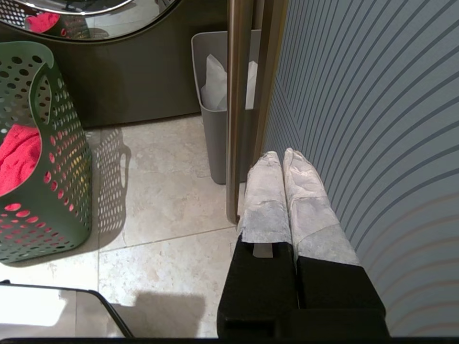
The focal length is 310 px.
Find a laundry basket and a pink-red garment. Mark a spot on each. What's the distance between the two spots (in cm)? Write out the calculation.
Laundry basket: at (22, 226), depth ≈ 53.9 cm
Pink-red garment: at (41, 23), depth ≈ 62.9 cm
Gap in the image plane ≈ 40.3 cm
Depth gap = 62.9 − 53.9 = 9.0 cm
Straight-line distance = √(gap in the image plane² + depth gap²) = √(40.3² + 9.0²) = 41.3 cm
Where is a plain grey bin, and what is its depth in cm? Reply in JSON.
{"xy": [209, 42], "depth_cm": 72.5}
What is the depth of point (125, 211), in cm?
78.0
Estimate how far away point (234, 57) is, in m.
0.342
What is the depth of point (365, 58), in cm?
23.5
